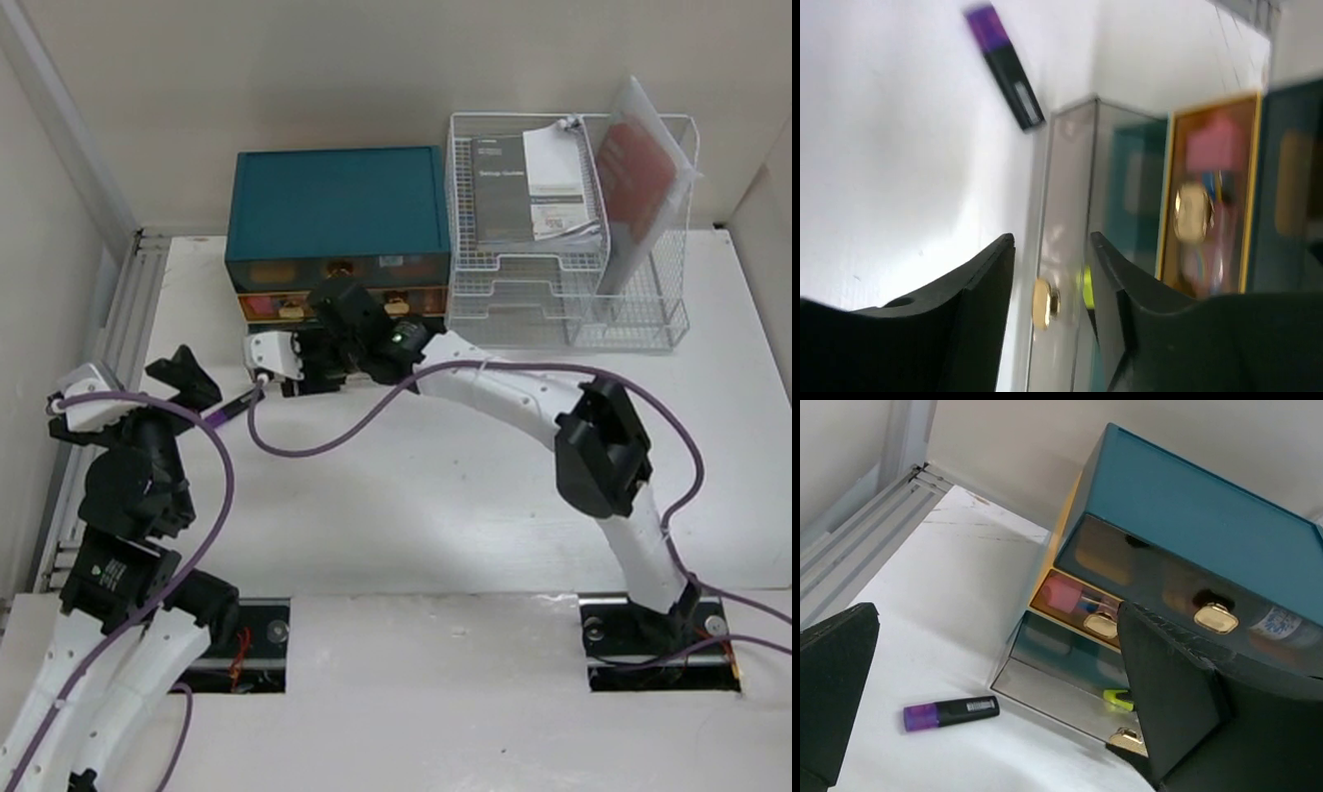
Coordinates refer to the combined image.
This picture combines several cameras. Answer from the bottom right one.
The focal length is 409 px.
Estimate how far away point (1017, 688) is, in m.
0.494
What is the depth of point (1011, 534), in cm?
69.2
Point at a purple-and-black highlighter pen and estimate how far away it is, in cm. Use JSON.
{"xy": [950, 711], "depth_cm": 43.1}
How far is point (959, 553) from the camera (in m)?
0.620
